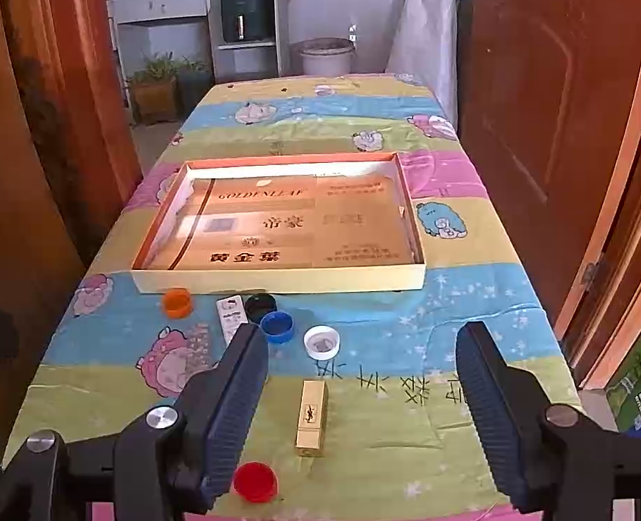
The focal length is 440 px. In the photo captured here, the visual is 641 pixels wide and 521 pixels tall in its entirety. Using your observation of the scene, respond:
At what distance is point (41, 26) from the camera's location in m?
0.36

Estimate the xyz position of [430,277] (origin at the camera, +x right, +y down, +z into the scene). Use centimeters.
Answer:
(11.2, 1.8, 43.5)

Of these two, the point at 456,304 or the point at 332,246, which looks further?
the point at 332,246

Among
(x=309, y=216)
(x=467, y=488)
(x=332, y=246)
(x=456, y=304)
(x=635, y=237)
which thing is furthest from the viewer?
(x=635, y=237)

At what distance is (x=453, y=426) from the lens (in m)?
0.31

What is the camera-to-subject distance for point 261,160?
580mm

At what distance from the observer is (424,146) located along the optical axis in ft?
2.11

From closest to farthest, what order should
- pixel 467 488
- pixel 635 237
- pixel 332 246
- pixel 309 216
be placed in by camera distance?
pixel 467 488 → pixel 332 246 → pixel 309 216 → pixel 635 237

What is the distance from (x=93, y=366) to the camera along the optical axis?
1.194 feet

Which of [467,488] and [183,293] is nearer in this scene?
[467,488]

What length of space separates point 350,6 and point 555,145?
68.03 inches

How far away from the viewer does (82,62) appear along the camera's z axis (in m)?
0.45

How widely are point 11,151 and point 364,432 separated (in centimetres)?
42.6

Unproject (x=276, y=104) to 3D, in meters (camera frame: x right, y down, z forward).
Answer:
(-0.092, -0.303, 0.809)

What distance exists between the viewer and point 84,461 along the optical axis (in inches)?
2.87

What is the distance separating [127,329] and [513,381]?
393 millimetres

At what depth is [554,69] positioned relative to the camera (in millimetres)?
765

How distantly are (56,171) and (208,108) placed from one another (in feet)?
1.50

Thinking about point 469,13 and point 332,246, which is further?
point 469,13

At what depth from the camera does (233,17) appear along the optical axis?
1821 mm

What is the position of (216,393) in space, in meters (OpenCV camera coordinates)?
(-0.024, 0.030, 0.092)

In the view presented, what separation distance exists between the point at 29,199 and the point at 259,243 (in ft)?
0.89

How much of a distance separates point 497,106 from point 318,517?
1.17 metres
